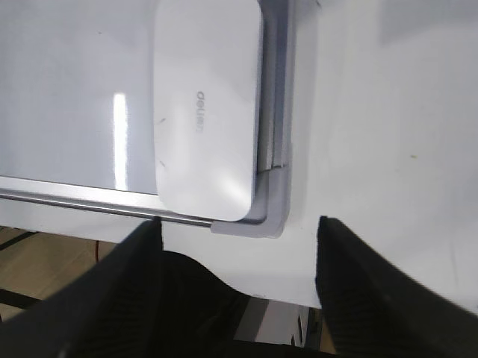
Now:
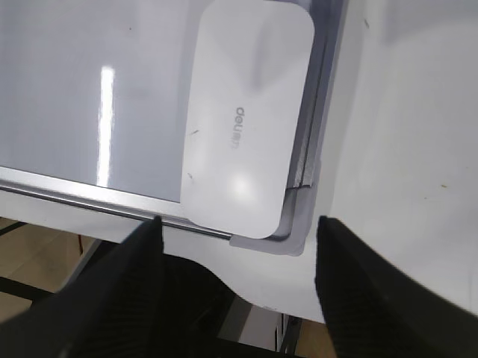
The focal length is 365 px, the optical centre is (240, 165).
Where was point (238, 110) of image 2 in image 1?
[198, 94]
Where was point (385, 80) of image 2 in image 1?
[344, 56]
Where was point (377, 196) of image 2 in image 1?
[351, 172]
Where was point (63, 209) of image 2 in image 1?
[57, 213]
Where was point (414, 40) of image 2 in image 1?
[369, 14]
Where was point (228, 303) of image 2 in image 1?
[244, 309]
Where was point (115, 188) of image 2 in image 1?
[103, 187]
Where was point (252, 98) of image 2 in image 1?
[210, 83]
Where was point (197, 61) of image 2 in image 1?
[158, 53]
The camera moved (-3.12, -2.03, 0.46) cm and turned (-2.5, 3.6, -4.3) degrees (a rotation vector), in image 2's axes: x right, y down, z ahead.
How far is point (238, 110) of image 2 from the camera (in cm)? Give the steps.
Same point in image 1: (198, 94)
Lens distortion: small
Without the rotation = (198, 94) rotated by (2.5, -3.6, 4.3) degrees = (180, 73)
Shift in x = 180 - 238 = -58 px
Pixels from centre = 180 - 240 = -60 px
Depth = (focal length * move right - pixels from centre * move ahead) / shift = (365 * (-3.12) - (-60) * 0.46) / (-58) = (-1138.8 - (-27.6)) / (-58) = -1111.2 / (-58) = 19.2 cm
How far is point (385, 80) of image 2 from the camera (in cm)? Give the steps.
Same point in image 1: (344, 56)
Lens distortion: small
Without the rotation = (344, 56) rotated by (2.5, -3.6, 4.3) degrees = (329, 48)
Shift in x = 329 - 385 = -56 px
Pixels from centre = 329 - 240 = 89 px
Depth = (focal length * move right - pixels from centre * move ahead) / shift = (365 * (-3.12) - 89 * 0.46) / (-56) = (-1138.8 - 40.94) / (-56) = -1179.74 / (-56) = 21.1 cm
